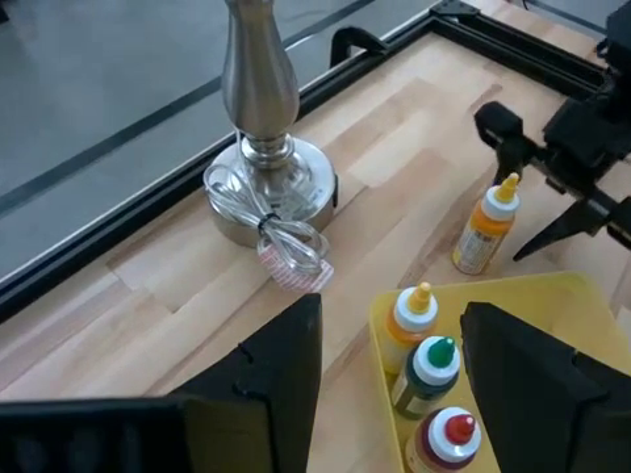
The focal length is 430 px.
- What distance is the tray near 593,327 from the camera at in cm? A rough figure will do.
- 32 cm
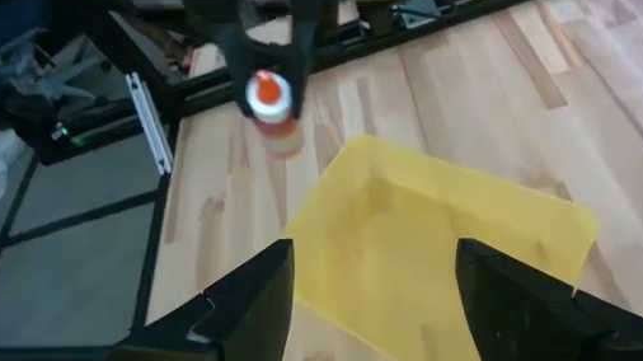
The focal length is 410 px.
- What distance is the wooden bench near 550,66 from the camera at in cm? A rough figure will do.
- 50 cm
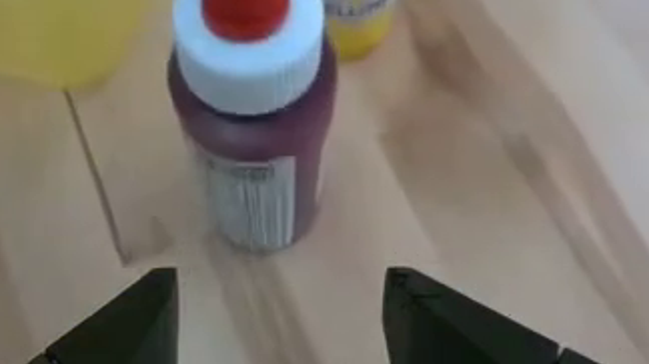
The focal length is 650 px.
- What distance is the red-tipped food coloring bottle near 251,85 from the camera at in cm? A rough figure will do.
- 11 cm
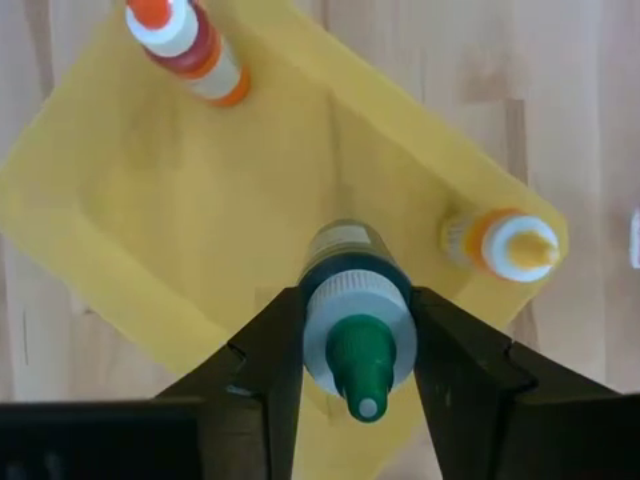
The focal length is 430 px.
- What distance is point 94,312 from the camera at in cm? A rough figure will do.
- 30 cm
